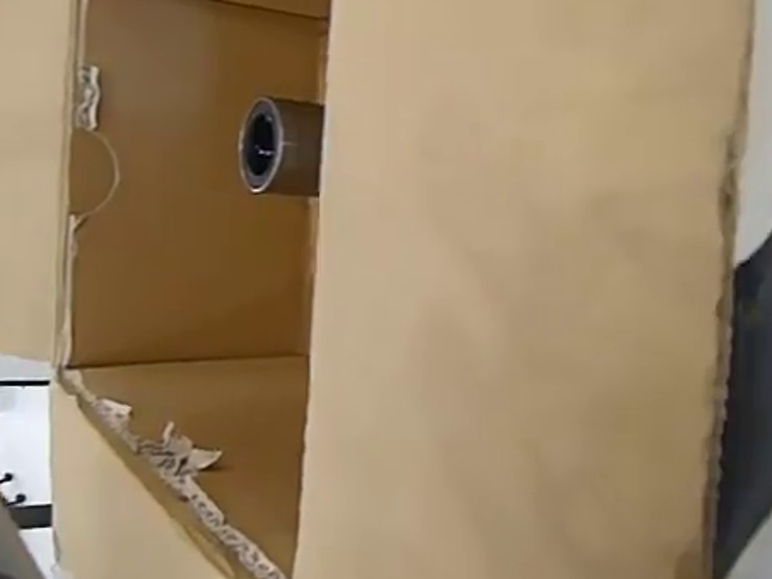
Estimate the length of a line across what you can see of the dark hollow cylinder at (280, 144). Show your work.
Real size: about 4.8 cm
Edges: (278, 196), (283, 102)
Apparent size = sqrt((283 - 278)^2 + (196 - 102)^2) = 94 px
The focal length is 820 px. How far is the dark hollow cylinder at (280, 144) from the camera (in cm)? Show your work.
Distance = focal length * real size / apparent size = 820 * 4.8 / 94 = 41.9 cm
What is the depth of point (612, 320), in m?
0.11
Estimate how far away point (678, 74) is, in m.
0.11
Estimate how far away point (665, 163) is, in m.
0.11
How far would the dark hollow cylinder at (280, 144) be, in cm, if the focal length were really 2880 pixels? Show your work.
Distance = focal length * real size / apparent size = 2880 * 4.8 / 94 = 147.1 cm
